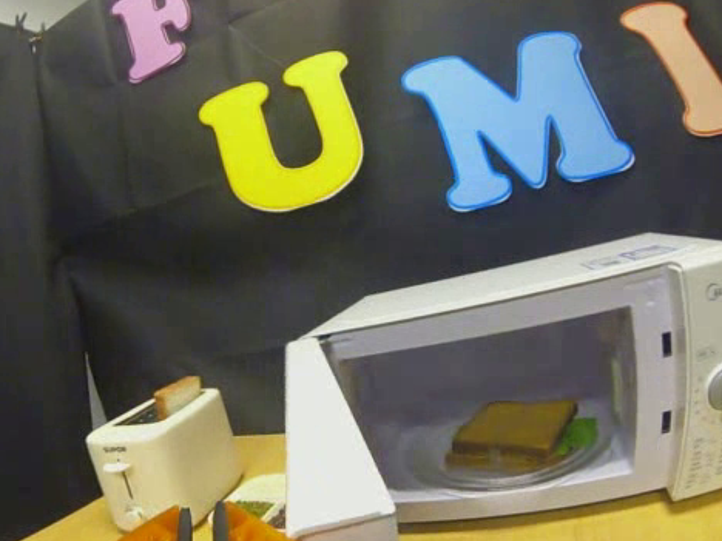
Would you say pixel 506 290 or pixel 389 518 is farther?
pixel 506 290

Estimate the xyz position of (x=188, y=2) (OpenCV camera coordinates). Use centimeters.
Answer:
(-33.3, -71.9, 96.2)

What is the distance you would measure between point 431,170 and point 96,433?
2.221 feet

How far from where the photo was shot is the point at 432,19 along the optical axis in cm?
81.4

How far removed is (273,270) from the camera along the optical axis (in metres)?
0.918

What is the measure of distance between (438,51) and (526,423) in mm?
689

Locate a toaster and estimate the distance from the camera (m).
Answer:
(164, 456), 0.503 m

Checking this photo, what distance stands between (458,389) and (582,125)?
20.46 inches

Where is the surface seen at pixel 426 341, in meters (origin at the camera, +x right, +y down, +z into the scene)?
(0.057, 0.067, 0.425)

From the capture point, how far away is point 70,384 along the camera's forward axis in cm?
92.5

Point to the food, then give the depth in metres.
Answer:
(512,432), 0.502 metres

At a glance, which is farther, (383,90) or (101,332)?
(101,332)

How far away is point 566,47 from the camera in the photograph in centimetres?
74.5

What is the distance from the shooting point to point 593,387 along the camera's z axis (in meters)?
0.504

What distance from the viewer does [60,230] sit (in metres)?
1.025

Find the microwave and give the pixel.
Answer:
(600,352)

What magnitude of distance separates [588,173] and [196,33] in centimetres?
84.1

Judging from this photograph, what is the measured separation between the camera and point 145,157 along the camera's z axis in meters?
0.993

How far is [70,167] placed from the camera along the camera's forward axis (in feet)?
3.369
